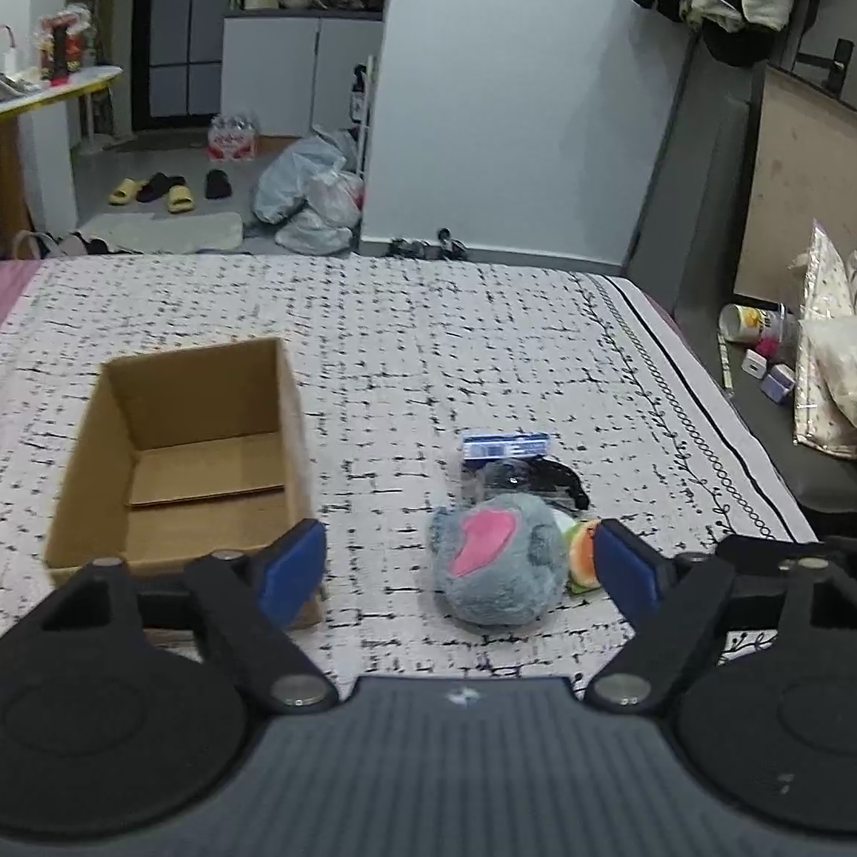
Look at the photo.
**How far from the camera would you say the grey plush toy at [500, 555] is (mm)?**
329

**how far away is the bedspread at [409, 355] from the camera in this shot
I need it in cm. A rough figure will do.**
59

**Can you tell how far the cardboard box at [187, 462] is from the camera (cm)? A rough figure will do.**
42

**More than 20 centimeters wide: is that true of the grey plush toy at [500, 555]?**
no

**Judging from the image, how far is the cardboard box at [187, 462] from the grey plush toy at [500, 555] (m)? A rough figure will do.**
0.27

